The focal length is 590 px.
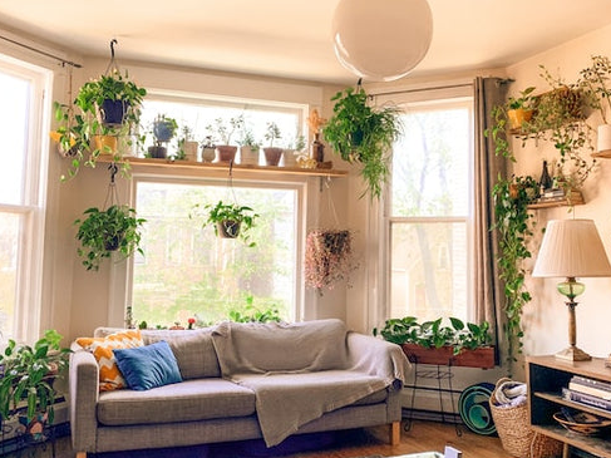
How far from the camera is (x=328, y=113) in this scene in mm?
4779

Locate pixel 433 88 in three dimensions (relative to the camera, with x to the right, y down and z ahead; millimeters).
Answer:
(979, -1075, 4535)

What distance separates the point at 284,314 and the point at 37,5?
269 cm

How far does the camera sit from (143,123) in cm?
442

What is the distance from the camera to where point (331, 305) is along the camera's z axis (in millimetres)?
4700

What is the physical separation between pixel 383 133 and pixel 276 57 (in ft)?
3.05

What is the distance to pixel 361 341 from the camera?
415cm

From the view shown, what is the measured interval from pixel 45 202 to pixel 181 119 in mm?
1157

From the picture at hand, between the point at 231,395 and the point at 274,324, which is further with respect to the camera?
the point at 274,324

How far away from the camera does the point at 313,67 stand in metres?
4.38

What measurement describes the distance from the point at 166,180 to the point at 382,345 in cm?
197

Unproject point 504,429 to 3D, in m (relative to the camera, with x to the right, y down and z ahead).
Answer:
(1.23, 1.24, 3.65)

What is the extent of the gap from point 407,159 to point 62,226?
258cm

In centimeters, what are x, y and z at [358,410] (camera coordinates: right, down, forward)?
(33, 113, 367)

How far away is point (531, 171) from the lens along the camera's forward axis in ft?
13.6

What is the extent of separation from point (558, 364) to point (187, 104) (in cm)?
313

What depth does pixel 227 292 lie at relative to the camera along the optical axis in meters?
4.51

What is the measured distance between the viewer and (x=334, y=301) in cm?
471

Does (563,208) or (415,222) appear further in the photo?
(415,222)

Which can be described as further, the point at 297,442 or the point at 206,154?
the point at 206,154

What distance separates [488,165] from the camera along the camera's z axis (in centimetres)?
425
